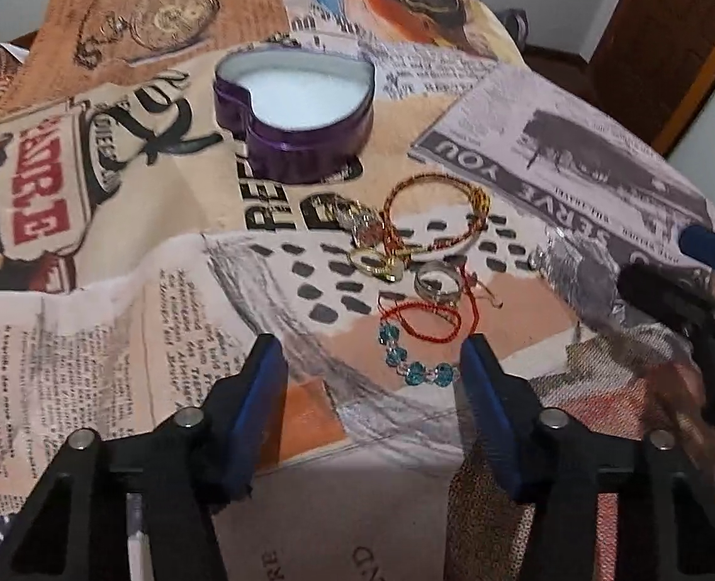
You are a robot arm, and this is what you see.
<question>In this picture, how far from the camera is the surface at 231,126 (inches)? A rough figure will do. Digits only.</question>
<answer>8</answer>
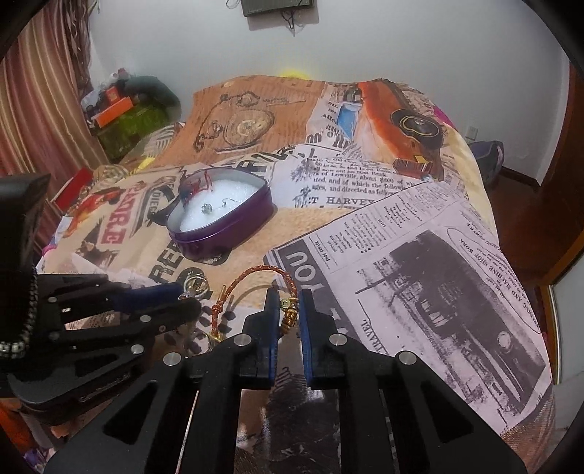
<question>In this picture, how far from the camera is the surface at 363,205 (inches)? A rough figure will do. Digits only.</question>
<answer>8</answer>
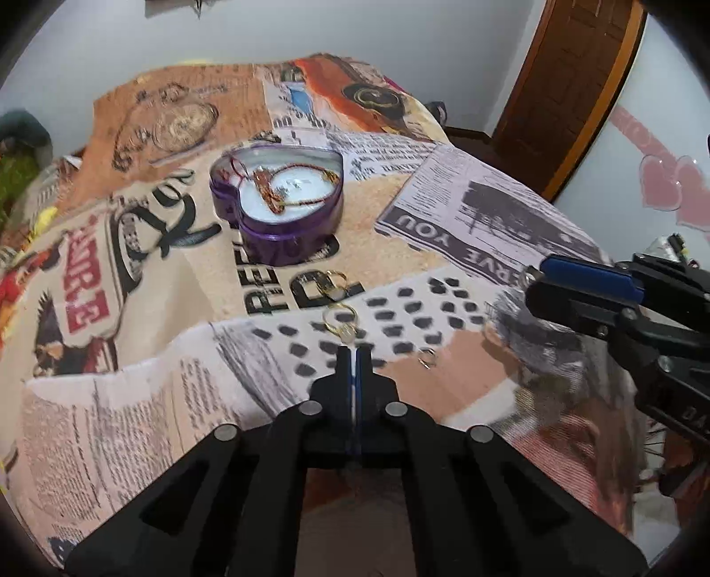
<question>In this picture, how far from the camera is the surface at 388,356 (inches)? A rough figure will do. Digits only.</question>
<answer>5</answer>
